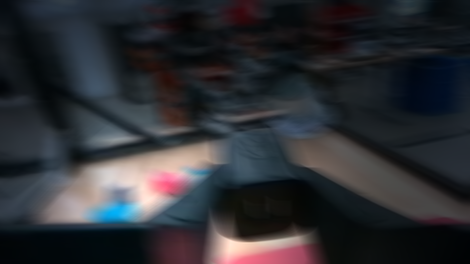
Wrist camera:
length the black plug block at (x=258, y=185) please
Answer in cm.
about 4.9 cm
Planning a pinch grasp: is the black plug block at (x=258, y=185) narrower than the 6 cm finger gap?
yes
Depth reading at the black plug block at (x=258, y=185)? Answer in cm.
about 8.5 cm
